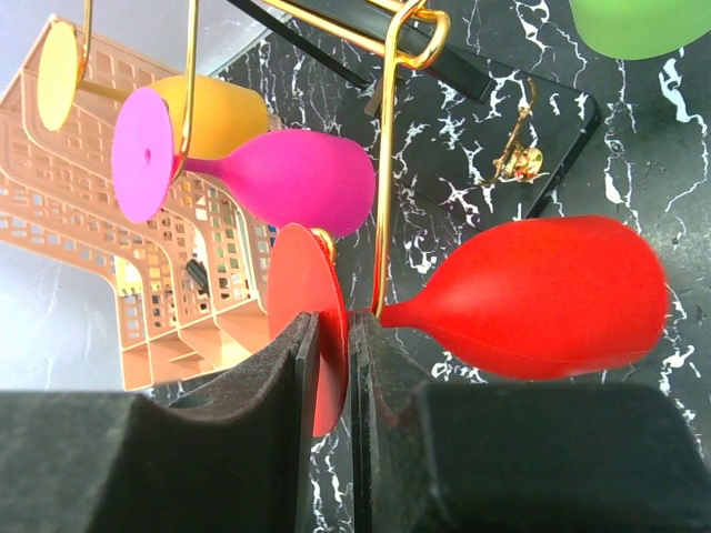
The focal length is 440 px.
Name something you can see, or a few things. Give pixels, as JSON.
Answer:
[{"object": "red wine glass", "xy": [533, 293]}]

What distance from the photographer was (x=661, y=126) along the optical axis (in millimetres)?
337

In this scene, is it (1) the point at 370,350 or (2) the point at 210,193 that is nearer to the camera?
(1) the point at 370,350

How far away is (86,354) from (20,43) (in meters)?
0.487

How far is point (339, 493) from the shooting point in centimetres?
50.7

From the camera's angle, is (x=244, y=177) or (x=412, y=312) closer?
(x=412, y=312)

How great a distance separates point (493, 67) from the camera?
1.320 feet

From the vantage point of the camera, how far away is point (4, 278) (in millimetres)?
668

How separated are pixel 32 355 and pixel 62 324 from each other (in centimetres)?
6.3

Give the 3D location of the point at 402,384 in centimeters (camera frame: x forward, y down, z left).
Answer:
(8.2, 2.1, -0.9)

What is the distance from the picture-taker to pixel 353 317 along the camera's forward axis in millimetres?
134

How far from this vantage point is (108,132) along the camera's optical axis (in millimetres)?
482

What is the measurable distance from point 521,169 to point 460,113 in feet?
0.283

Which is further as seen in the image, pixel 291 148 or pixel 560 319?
pixel 291 148

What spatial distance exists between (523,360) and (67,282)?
2.594 ft

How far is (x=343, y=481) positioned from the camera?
1.651ft

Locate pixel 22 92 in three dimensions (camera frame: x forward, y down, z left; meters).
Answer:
(0.425, -0.175, 0.328)

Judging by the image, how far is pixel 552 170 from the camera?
367mm
